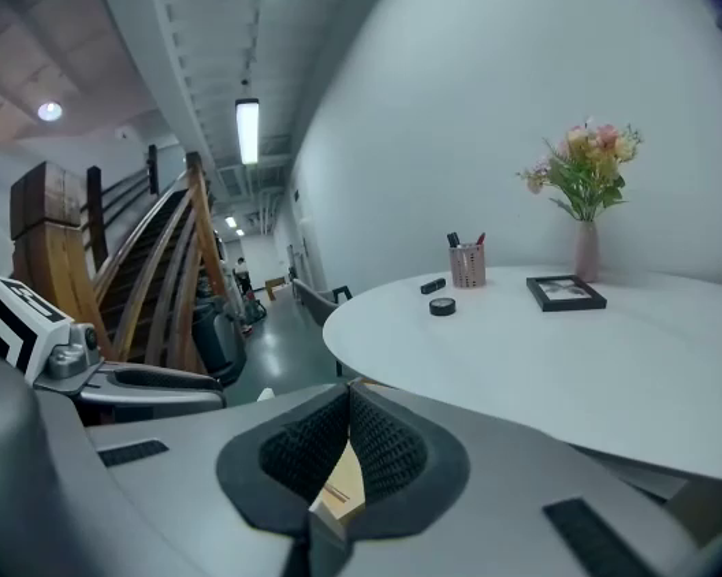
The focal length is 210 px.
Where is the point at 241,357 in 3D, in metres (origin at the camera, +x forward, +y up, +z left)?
(1.894, -0.725, 1.222)

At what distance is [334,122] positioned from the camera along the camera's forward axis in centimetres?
132.7

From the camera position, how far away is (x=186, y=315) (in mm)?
1263

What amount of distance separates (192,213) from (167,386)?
228.0 cm

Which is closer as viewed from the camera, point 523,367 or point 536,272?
point 523,367

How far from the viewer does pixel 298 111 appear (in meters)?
1.901

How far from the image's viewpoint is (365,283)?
1.636 meters

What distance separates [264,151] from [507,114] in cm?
317.8

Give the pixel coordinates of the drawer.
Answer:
(341,475)

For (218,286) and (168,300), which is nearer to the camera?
(168,300)

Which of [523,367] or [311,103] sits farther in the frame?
[311,103]

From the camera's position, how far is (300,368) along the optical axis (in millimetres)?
1750

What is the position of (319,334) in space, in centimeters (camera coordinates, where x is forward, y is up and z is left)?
(239.7, -54.7, 49.0)

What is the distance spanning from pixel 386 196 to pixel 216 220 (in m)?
4.059

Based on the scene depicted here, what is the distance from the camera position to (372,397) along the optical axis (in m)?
0.094

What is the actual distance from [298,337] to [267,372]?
0.716m

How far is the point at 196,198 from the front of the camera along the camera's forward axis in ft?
5.914

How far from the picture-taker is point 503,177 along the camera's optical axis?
531 mm
